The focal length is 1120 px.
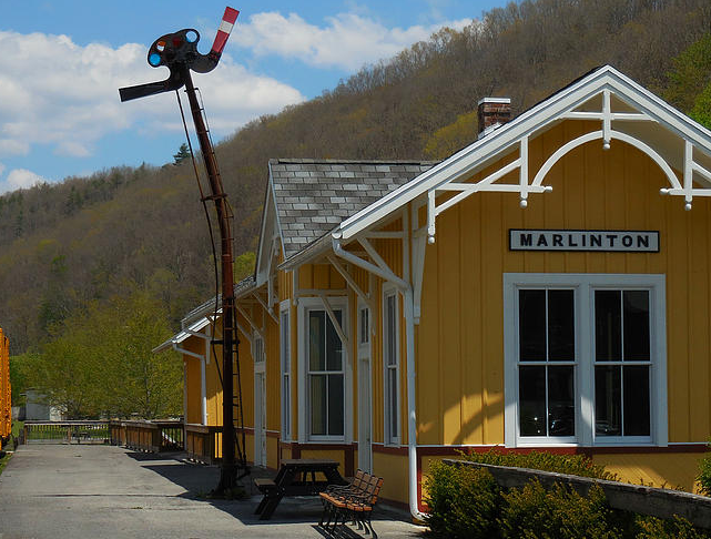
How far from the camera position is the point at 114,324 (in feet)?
194

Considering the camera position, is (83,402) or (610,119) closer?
(610,119)

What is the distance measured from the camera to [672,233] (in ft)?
50.9

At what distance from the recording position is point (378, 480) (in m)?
13.8

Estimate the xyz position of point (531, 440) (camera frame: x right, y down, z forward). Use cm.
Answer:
(237, 230, 1496)

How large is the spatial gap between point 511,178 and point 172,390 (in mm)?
40746

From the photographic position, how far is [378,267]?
14621 millimetres

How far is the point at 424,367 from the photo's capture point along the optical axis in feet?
48.5

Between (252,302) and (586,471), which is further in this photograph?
(252,302)

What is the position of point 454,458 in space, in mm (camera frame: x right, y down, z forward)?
(1284, 2459, 14472)

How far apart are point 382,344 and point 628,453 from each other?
3.83 metres

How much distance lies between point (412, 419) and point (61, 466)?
17.7 meters

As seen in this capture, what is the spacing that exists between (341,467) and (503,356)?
5.23m

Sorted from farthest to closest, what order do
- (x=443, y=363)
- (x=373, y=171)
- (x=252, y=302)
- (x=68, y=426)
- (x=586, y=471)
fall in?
(x=68, y=426), (x=252, y=302), (x=373, y=171), (x=443, y=363), (x=586, y=471)

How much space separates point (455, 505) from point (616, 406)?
3782mm

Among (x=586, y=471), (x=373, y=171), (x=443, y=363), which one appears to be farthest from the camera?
(x=373, y=171)

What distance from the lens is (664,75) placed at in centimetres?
7463

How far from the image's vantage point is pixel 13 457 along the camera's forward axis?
3550cm

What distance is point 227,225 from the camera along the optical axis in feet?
66.1

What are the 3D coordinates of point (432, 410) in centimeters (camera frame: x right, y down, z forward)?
(101, 187, 1477)

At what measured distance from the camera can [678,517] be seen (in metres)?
8.05

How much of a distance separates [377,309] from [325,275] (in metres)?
2.57

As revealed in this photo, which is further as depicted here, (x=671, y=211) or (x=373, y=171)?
(x=373, y=171)
